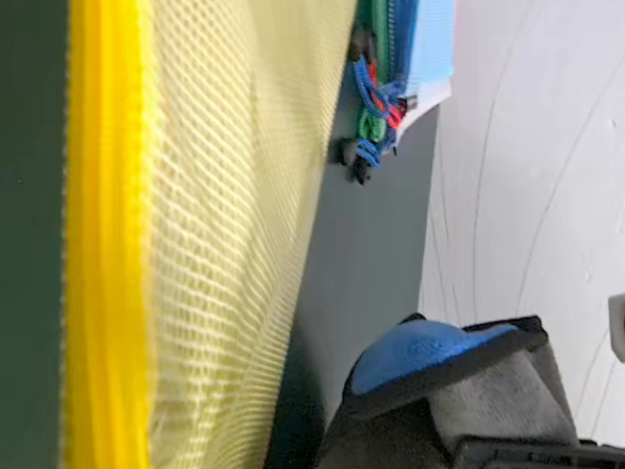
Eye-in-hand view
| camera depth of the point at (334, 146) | 32.8 cm |
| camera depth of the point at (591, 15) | 63.7 cm |
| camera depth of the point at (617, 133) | 63.0 cm |
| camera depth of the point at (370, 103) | 34.8 cm |
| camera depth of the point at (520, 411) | 30.6 cm |
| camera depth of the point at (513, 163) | 66.0 cm |
